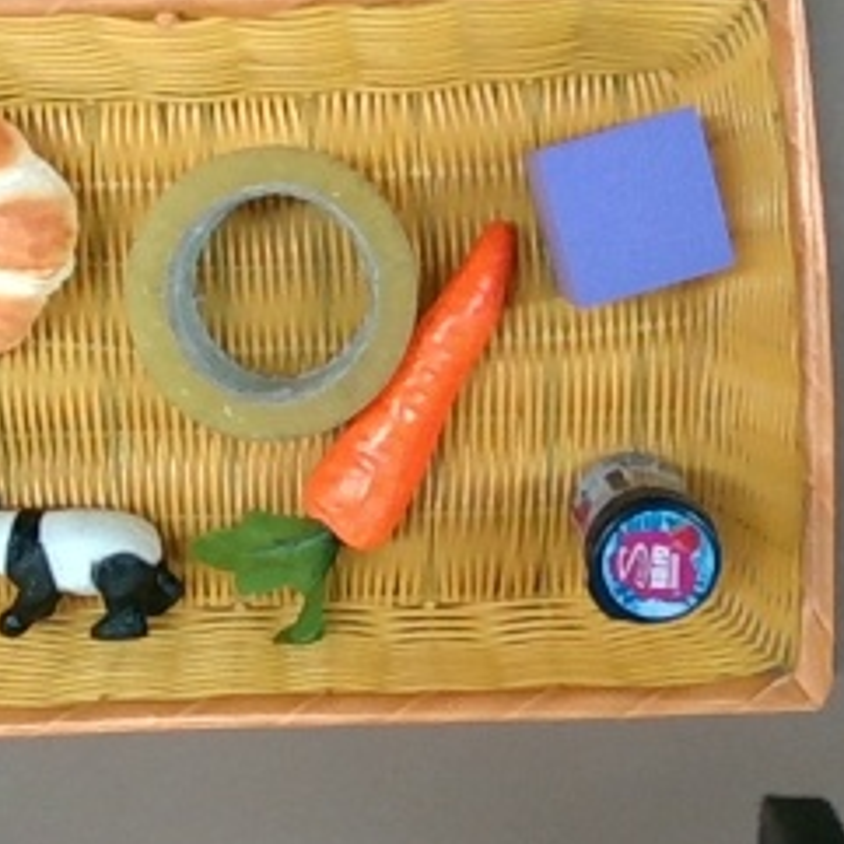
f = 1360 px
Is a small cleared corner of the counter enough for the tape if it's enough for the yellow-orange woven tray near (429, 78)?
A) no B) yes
B)
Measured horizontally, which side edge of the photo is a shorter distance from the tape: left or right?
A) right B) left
B)
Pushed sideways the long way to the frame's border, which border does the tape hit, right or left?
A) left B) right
B)
